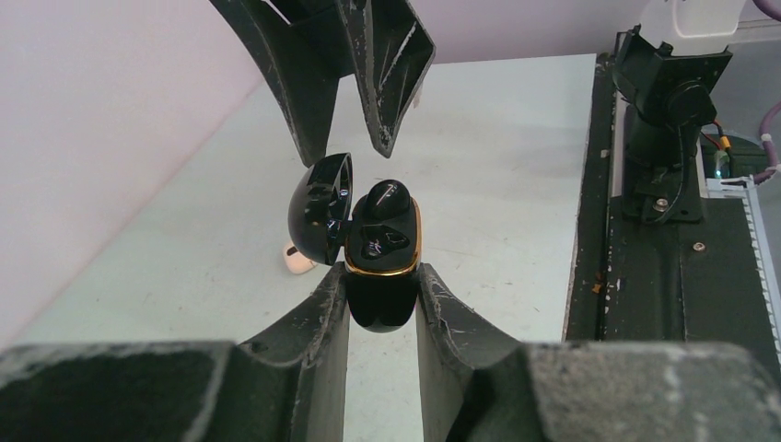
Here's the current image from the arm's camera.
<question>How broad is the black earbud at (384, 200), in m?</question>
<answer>I'd say 0.015m.</answer>
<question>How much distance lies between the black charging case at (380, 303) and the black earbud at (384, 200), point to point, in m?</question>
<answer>Around 0.034m, point to point.</answer>
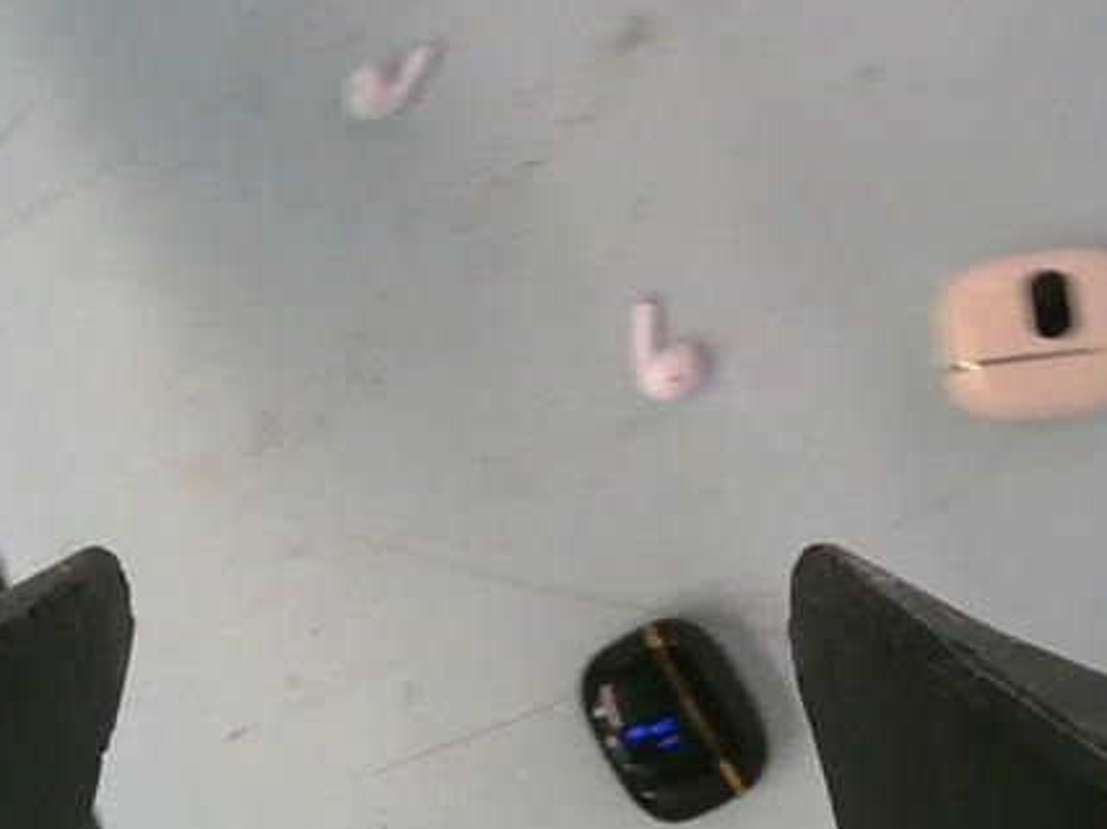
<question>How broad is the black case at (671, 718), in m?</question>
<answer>I'd say 0.043m.</answer>
